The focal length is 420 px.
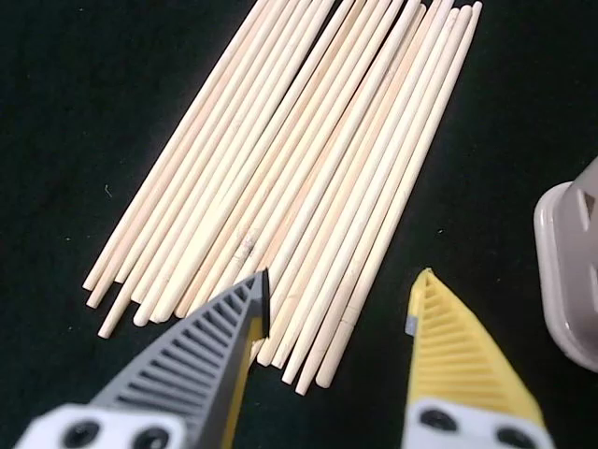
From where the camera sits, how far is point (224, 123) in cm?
19.5

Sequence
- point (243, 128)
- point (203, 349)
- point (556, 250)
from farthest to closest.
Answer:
point (243, 128), point (556, 250), point (203, 349)

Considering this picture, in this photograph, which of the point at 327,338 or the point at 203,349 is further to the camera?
the point at 327,338

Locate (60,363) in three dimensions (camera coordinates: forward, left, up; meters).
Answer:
(0.164, 0.088, -0.055)

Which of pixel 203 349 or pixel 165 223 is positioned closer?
pixel 203 349

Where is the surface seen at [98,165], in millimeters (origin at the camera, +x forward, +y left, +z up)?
(195, 87, 25)

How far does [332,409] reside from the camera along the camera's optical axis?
5.89 inches

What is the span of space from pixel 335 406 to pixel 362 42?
0.160 meters

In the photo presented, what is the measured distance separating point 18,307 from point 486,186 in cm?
19.8

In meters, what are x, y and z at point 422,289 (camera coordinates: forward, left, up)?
(0.120, -0.038, -0.020)

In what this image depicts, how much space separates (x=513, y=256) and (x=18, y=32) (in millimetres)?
271

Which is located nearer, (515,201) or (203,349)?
(203,349)

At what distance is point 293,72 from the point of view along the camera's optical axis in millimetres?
202

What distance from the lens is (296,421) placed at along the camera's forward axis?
14.9 centimetres

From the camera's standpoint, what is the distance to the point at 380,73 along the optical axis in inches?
7.69

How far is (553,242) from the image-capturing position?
15.7 centimetres

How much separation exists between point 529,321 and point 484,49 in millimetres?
125

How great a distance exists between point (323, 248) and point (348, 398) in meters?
0.056

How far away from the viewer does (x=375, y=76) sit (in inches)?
7.67

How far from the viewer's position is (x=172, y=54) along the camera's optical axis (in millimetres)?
216

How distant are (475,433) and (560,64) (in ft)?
0.616

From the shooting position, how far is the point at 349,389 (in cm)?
15.2

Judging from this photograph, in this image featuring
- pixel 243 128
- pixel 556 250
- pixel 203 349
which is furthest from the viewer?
pixel 243 128
